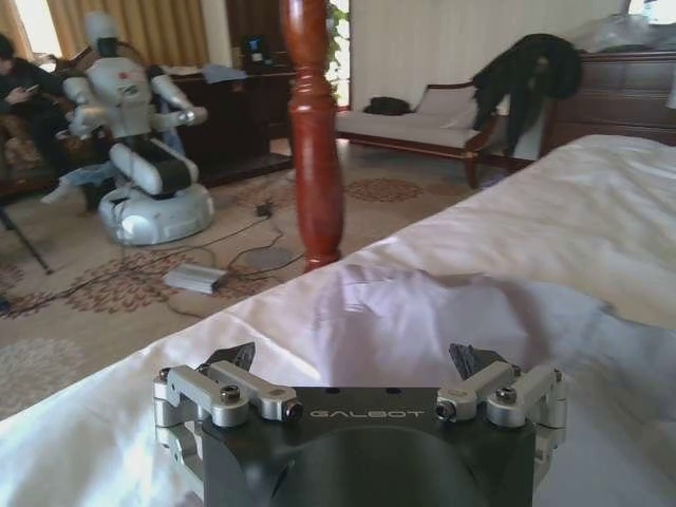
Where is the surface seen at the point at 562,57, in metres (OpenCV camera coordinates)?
(1.417, -1.229, 2.528)

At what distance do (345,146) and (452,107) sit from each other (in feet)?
4.204

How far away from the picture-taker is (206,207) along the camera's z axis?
238.8 cm

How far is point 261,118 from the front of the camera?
354.3 centimetres

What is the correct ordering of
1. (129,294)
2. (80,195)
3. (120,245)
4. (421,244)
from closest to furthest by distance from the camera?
(421,244) → (129,294) → (120,245) → (80,195)

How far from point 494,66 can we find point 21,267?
118.12 inches

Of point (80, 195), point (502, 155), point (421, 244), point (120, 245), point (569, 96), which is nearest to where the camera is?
point (421, 244)

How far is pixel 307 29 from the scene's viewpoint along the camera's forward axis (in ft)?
2.170

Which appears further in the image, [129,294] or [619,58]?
[619,58]

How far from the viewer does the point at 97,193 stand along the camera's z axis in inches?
104.86

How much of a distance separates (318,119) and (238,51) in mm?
4308

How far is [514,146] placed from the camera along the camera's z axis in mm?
2685

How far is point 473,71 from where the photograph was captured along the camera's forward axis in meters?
3.502

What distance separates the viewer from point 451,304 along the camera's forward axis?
0.413 meters

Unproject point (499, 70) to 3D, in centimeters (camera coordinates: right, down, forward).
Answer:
(107.1, -120.2, 264.7)

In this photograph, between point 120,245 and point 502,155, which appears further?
point 502,155

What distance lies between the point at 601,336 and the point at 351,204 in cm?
246.6

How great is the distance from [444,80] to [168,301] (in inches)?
123.99

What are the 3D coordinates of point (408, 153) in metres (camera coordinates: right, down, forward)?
(0.731, -0.998, 4.012)

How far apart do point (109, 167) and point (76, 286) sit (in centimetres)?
93.4

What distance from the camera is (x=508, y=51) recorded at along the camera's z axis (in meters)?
2.645

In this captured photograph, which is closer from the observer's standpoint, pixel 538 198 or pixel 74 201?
pixel 538 198

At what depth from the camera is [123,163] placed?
7.109 ft
